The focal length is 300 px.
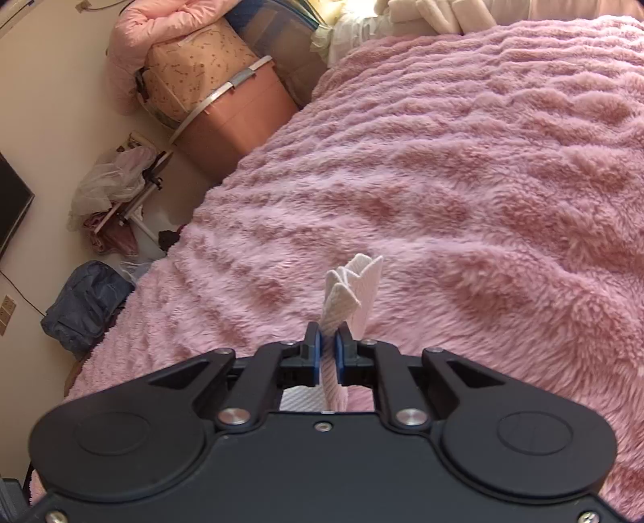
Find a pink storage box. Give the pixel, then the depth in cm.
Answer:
(238,124), 105.8 cm

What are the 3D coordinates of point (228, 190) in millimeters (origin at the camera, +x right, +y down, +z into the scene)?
(-243, -178, 722)

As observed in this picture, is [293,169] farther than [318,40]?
No

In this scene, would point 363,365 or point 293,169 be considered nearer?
point 363,365

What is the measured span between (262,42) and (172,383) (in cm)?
138.7

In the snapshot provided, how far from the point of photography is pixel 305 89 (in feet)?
3.855

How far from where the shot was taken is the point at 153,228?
1.343 meters

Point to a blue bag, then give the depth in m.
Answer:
(85, 301), 1.102 m

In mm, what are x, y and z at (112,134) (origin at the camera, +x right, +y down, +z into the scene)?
(-1132, -679, 1209)

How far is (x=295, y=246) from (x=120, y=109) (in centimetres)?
152.5

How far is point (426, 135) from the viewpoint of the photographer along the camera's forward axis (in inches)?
13.27

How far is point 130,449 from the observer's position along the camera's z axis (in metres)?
0.039

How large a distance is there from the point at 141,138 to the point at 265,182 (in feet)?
3.766

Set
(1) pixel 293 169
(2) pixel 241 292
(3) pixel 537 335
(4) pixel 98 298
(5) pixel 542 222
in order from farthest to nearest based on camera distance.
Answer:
(4) pixel 98 298, (1) pixel 293 169, (2) pixel 241 292, (5) pixel 542 222, (3) pixel 537 335

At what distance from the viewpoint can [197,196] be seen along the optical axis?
153.5cm

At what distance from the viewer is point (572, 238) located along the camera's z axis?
152mm

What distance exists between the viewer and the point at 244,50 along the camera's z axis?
39.54 inches

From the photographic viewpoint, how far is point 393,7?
671 mm

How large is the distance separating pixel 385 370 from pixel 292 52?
1.326 m
